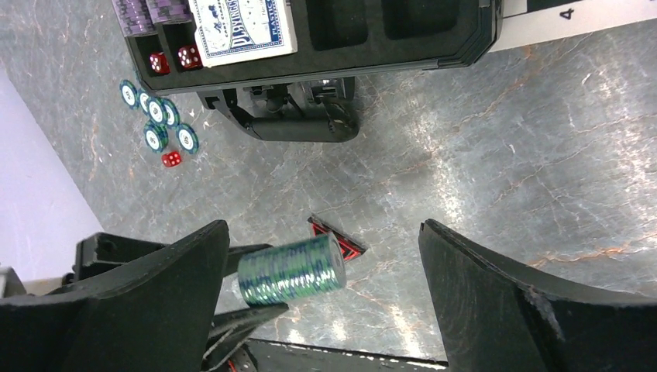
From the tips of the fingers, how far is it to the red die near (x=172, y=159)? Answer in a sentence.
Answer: Measured from the fingertips, the red die near (x=172, y=159) is 369 mm away.
